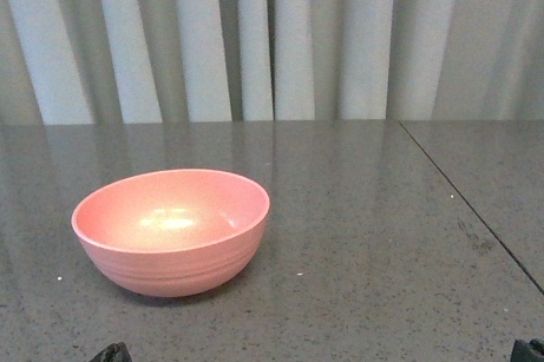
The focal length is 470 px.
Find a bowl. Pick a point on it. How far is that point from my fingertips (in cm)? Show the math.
Where the fingertips would meet: pixel (305, 352), depth ≈ 10.0 cm
Bowl: pixel (174, 232), depth ≈ 40.2 cm
Ahead = object depth - fingertip depth = 40.2 - 10.0 = 30.2 cm
Right of the fingertips ≈ -8.9 cm
Down from the fingertips ≈ -3.5 cm
Straight-line distance = sqrt(ahead^2 + right^2 + down^2) = sqrt(30.2^2 + (-8.9)^2 + (-3.5)^2) = 31.7 cm
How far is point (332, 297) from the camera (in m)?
0.33
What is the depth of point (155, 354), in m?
0.28
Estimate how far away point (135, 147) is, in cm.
62.4
